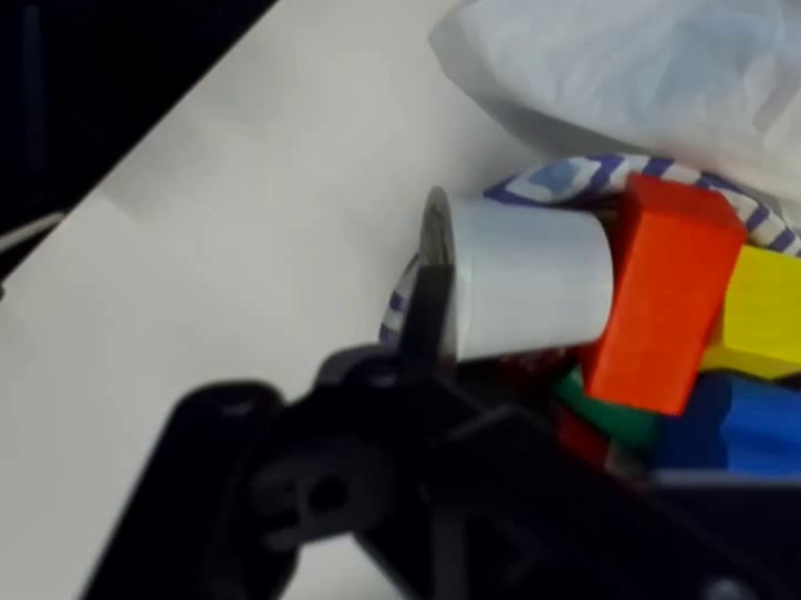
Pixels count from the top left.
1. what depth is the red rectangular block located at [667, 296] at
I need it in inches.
8 inches
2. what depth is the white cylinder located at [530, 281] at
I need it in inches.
8 inches
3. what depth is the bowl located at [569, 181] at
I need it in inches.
9 inches
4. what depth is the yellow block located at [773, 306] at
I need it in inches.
9 inches
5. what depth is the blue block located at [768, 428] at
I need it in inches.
9 inches
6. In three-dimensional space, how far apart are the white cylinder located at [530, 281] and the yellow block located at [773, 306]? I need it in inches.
3 inches
